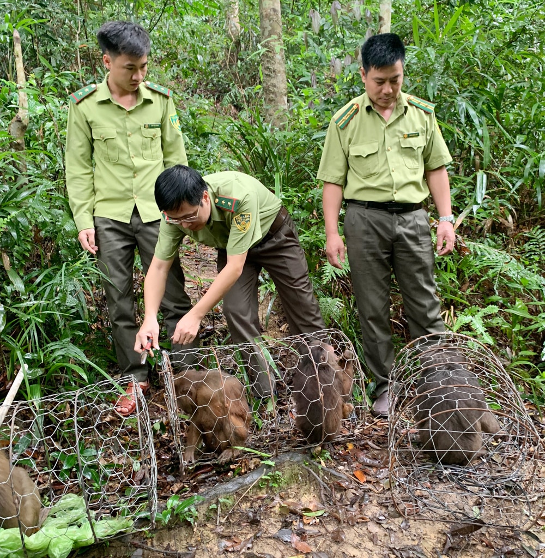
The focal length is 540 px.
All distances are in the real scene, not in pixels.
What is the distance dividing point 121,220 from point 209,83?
6.62m

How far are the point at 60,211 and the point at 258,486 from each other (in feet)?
8.08

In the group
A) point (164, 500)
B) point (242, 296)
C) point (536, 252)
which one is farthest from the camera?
point (536, 252)

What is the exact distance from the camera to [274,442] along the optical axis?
3652 millimetres

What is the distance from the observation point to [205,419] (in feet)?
11.1

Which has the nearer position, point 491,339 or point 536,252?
point 491,339

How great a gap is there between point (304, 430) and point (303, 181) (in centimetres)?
280

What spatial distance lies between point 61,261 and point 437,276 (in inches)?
125

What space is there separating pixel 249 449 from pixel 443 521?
3.94 ft

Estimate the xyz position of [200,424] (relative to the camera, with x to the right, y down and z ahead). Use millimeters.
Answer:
(-455, 920, 3426)

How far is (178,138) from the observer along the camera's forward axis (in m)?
4.08

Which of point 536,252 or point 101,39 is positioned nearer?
point 101,39

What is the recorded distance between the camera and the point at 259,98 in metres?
8.51

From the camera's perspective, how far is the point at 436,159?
3.88 m

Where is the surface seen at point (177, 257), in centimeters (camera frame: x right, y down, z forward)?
(-70, -16, 399)

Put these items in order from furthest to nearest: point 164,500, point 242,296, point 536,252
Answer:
point 536,252
point 242,296
point 164,500

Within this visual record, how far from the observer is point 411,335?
405cm

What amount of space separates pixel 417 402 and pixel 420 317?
618 millimetres

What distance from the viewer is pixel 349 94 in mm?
5320

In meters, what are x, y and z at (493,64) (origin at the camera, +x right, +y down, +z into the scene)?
(2.20, -2.14, 5.38)

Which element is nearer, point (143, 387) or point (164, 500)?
point (164, 500)

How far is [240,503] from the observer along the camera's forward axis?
3225 millimetres

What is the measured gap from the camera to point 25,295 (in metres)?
3.83
